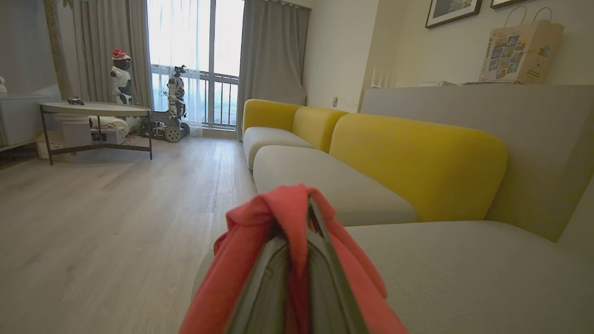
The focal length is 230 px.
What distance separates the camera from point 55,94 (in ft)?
7.409

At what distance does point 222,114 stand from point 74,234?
3029mm

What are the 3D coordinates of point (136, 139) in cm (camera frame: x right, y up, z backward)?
(-198.3, 32.1, -282.2)

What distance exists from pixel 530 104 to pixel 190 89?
372.0 cm

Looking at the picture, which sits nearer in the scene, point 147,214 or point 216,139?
point 147,214

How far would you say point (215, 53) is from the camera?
3.563m

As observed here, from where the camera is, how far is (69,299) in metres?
0.710

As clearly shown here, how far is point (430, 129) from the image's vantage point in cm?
100.4

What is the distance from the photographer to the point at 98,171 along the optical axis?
5.748 ft

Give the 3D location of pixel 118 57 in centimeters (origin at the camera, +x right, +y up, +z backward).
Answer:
(-218.4, 133.7, -276.2)

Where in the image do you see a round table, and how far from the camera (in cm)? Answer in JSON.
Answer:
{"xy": [92, 109], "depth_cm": 176.4}

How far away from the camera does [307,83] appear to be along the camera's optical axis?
138.98 inches

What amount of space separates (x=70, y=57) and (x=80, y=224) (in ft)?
7.667

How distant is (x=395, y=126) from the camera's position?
1196 mm

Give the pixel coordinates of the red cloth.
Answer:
(259, 223)

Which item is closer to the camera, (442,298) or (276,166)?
(442,298)

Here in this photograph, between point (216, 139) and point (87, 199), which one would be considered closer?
point (87, 199)

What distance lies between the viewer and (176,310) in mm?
735

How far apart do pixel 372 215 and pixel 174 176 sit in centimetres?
162.6
